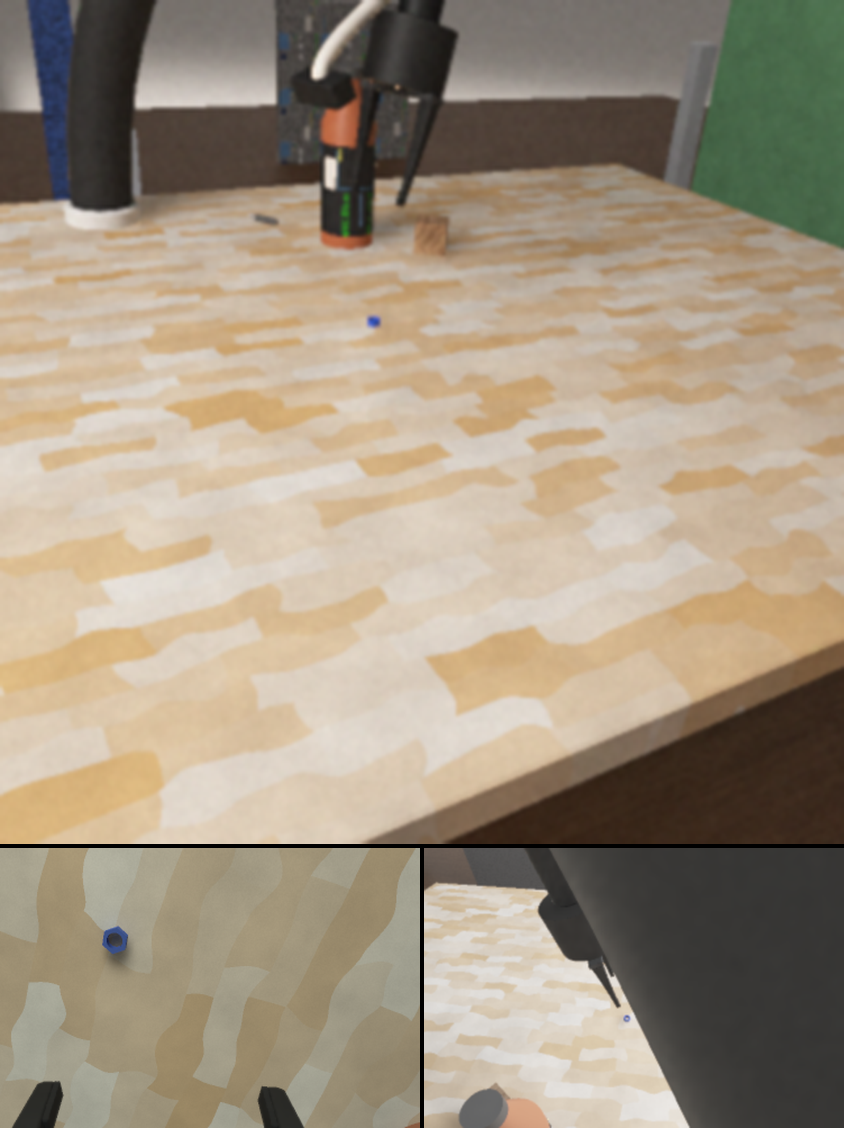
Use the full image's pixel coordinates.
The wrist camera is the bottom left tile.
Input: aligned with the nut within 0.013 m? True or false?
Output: False
